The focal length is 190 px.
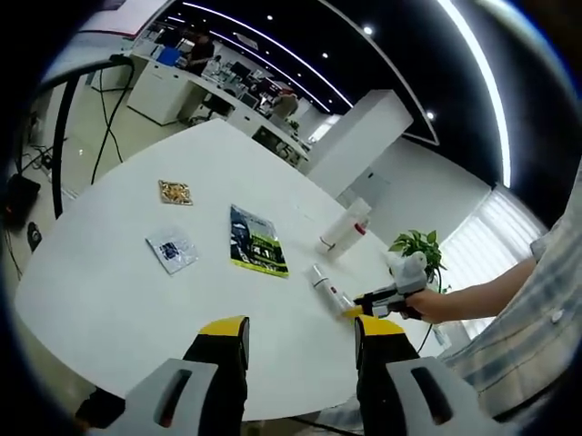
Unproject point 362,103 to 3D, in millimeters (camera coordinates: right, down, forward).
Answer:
(1039, -2091, 2549)

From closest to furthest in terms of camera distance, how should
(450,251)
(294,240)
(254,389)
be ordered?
(254,389), (294,240), (450,251)

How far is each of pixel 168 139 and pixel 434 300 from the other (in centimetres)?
70.9

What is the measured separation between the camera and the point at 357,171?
111.37 inches

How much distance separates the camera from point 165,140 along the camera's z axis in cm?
36.2

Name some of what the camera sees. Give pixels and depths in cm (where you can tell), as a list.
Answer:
- small blue sachet (171,250): 20.9 cm
- tubes (346,227): 50.1 cm
- potted plant (420,247): 97.1 cm
- brown patterned square (175,192): 28.4 cm
- green packet (256,241): 36.4 cm
- counter (118,300)

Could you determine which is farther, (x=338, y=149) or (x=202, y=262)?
(x=338, y=149)

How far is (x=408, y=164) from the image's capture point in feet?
9.787

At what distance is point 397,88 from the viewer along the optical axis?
215.9 centimetres

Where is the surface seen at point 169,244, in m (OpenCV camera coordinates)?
(-0.172, 0.020, 0.212)

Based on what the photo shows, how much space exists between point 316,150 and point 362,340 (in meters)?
3.137

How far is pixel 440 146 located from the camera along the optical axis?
255.1 cm

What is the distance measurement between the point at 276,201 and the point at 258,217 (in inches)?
6.28

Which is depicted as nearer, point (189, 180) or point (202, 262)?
point (202, 262)

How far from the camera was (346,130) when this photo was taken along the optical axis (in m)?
2.511

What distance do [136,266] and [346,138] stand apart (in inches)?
112.32

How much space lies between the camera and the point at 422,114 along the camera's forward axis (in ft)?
7.054

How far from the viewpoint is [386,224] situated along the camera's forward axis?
2.864m
